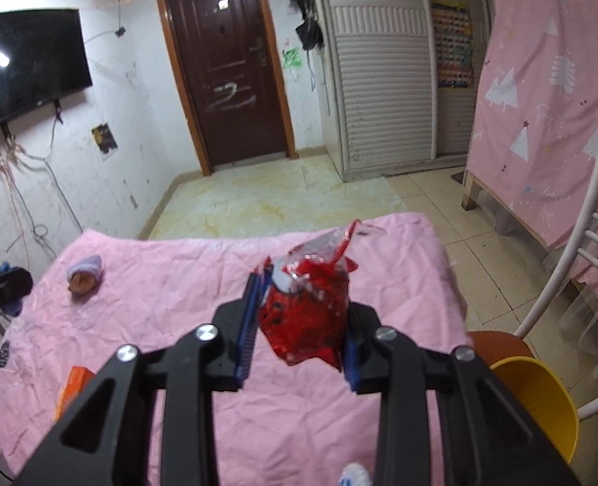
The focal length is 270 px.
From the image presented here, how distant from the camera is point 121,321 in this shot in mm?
231

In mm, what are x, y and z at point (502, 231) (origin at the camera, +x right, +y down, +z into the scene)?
(1148, -36, 1191)

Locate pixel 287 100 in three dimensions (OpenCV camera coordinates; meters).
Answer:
(-0.097, -1.178, 2.000)

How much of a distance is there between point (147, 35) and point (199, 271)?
2.396 m

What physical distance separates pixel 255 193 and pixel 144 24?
1.819m

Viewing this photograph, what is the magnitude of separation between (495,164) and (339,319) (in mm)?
1433

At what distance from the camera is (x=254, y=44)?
171.3 centimetres

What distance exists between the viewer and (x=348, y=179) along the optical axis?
189.0cm

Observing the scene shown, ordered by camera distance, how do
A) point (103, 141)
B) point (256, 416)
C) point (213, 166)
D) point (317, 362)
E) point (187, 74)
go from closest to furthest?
point (256, 416) < point (317, 362) < point (103, 141) < point (187, 74) < point (213, 166)

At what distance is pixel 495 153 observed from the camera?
1019 millimetres

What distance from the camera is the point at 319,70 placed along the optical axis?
5.222 feet

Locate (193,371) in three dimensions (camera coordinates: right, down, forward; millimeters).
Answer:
(-29, 36, 63)

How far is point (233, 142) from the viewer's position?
7.372 feet

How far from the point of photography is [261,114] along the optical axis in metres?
2.107

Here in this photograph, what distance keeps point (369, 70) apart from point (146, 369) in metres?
1.794

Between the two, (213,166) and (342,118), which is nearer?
(342,118)

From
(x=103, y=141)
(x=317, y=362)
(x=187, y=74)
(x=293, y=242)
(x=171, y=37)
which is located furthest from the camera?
(x=187, y=74)

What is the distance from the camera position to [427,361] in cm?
6.8

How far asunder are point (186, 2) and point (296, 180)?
1.846 m

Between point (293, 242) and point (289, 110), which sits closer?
point (293, 242)

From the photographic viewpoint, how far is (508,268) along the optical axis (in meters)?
1.043

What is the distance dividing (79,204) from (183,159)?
1.345 m

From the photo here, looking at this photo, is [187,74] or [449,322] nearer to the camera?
[449,322]
